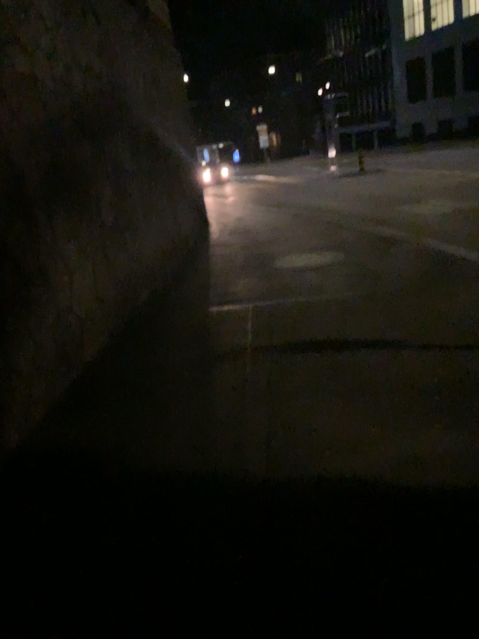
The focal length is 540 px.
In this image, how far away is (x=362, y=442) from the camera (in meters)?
2.72

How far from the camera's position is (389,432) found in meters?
2.79

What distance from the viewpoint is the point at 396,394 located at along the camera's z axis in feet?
10.5

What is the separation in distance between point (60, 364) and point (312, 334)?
1972mm

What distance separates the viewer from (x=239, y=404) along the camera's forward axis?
3.27 meters

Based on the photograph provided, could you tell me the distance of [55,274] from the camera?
13.0ft

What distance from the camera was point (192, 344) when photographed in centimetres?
438

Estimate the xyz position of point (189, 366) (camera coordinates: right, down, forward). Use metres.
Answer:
(-0.36, 0.40, 3.94)

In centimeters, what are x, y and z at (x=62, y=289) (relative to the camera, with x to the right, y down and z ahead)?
(-134, -17, 409)

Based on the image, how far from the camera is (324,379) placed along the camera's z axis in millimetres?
3508

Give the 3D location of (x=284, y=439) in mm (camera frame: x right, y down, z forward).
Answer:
(243, 669, 2826)

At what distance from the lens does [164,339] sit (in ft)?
14.9

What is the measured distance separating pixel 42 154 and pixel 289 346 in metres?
2.38

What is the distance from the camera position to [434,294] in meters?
4.71
